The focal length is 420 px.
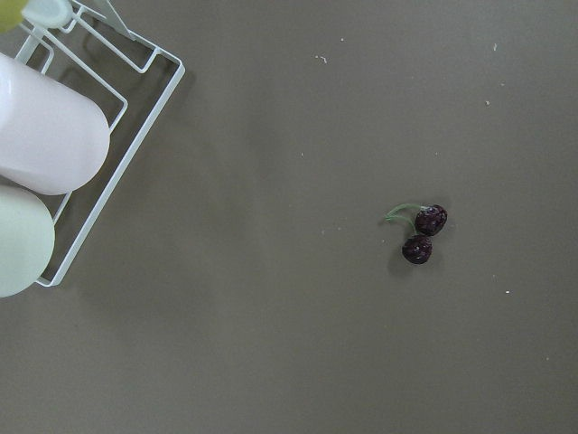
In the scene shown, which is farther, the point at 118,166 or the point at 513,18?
the point at 513,18

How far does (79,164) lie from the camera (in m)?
0.270

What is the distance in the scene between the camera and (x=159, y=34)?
1.275 feet

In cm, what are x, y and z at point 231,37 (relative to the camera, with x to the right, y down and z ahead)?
(-5.4, -16.9, 39.1)

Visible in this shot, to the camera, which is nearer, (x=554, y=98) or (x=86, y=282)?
(x=86, y=282)

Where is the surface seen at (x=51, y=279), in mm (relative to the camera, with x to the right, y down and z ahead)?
(-207, 53, 366)

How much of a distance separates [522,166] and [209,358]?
335 millimetres

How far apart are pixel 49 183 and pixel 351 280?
24.8 cm

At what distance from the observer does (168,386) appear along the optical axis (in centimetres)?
36.4

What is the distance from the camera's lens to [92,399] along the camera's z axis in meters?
0.360

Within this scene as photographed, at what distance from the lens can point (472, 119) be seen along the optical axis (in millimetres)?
393

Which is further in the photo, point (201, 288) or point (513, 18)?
point (513, 18)

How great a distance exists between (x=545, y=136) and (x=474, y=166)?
76 mm

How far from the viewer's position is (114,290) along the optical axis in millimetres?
369

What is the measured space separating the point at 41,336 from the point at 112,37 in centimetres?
27.4

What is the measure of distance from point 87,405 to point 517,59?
503 mm

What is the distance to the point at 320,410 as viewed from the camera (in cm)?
36.7

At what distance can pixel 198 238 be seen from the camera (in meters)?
0.375

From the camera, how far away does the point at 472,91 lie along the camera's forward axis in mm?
395

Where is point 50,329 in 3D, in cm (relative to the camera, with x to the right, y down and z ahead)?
(-20.8, 9.5, 36.4)

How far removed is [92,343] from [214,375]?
0.109 m
